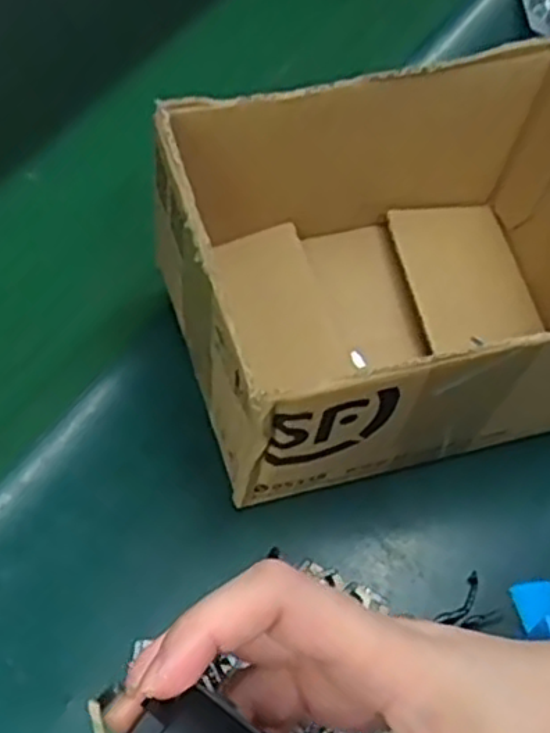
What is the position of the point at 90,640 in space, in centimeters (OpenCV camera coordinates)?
(-8.0, 11.9, 32.9)

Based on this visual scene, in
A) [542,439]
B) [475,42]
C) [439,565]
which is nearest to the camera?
[439,565]

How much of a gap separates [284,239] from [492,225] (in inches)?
4.96

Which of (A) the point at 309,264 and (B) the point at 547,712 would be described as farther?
(A) the point at 309,264

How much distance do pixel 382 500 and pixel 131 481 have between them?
0.12m

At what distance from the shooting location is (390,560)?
0.37m

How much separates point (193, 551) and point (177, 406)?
78 millimetres

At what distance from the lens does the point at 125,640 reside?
0.33 metres

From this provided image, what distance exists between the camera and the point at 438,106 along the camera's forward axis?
16.52 inches

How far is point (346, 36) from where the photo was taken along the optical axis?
2.102ft

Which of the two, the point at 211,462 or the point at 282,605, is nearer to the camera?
the point at 282,605

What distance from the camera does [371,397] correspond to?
311mm

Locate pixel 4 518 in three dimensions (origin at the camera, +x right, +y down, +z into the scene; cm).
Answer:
(-12.4, 7.0, 35.5)

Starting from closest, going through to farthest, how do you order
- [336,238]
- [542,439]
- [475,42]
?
[542,439] → [336,238] → [475,42]

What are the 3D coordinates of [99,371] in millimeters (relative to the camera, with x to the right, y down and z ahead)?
(-92, 4, 421)

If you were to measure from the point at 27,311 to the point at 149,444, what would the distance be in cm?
12.9

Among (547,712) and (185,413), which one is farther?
(185,413)

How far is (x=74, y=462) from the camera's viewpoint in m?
0.37

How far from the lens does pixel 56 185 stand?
48.8cm

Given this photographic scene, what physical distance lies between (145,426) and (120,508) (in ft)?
0.15

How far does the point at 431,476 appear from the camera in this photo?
1.294ft

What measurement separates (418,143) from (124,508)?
0.24m

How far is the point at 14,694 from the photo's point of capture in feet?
1.03
